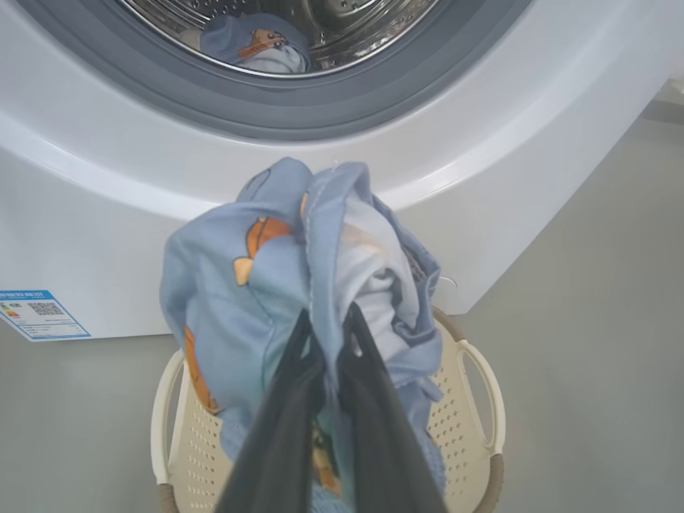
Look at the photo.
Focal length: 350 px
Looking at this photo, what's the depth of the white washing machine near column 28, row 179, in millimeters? 227 mm
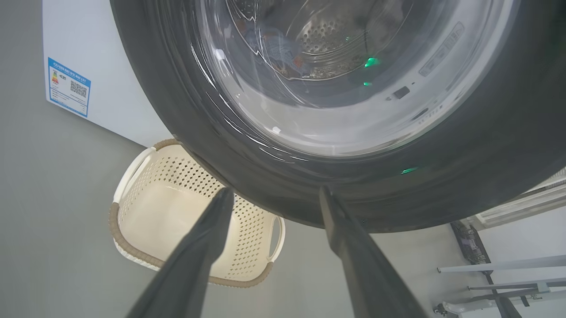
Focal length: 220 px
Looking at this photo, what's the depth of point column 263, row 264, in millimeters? 416 mm
